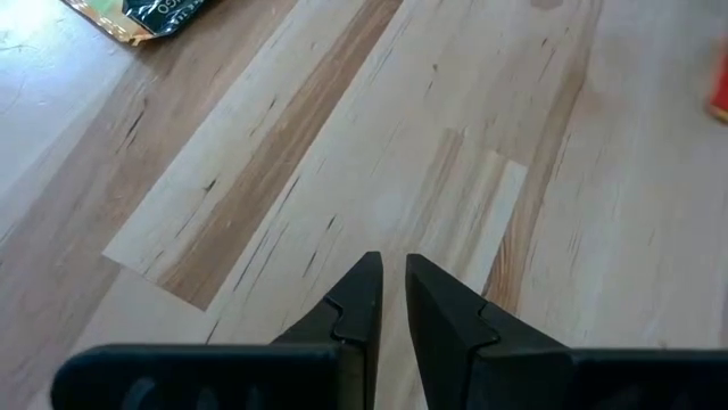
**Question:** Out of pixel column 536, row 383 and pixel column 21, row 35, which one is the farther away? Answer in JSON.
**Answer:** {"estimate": "pixel column 21, row 35"}

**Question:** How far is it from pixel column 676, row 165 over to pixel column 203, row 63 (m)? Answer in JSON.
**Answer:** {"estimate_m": 0.217}

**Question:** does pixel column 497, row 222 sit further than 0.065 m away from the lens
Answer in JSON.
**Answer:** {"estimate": true}

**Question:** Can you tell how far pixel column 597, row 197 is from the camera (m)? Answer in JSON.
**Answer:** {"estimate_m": 0.157}

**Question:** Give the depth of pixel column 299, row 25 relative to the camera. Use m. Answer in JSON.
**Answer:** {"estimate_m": 0.171}

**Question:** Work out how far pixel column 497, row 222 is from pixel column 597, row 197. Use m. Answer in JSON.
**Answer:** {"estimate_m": 0.048}

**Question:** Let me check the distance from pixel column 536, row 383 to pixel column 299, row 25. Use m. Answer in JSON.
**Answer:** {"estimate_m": 0.174}

